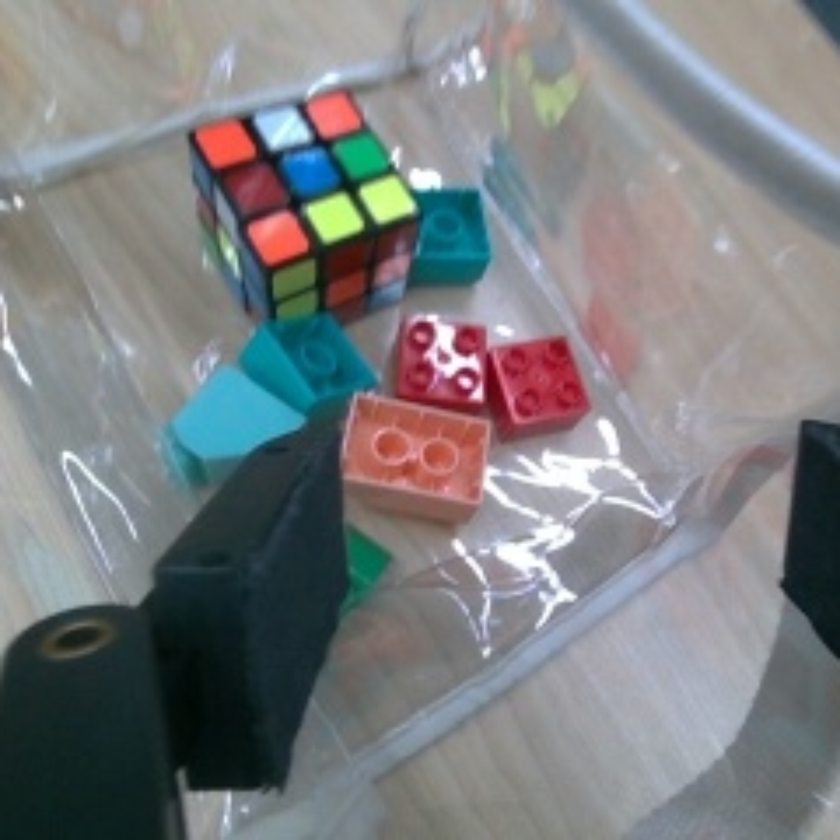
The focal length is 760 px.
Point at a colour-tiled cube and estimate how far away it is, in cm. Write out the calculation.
Position in the image: (309, 215)
Edges: (279, 105), (334, 308)
Size in the image = sqrt((334 - 279)**2 + (308 - 105)**2) = 210 px
Actual size ~ 6.7 cm
Depth = focal length * actual size / size in the image = 760 * 6.7 / 210 = 24.2 cm
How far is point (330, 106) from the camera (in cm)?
25.2
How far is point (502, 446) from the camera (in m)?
0.287
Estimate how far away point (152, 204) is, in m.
0.285
